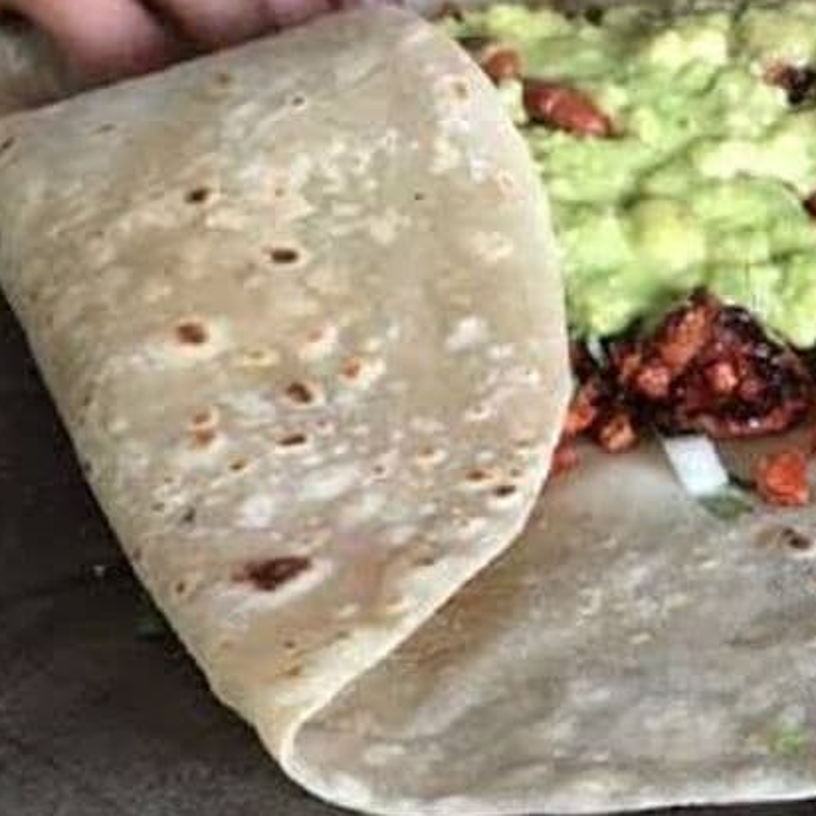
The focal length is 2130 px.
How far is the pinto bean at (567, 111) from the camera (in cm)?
47.9
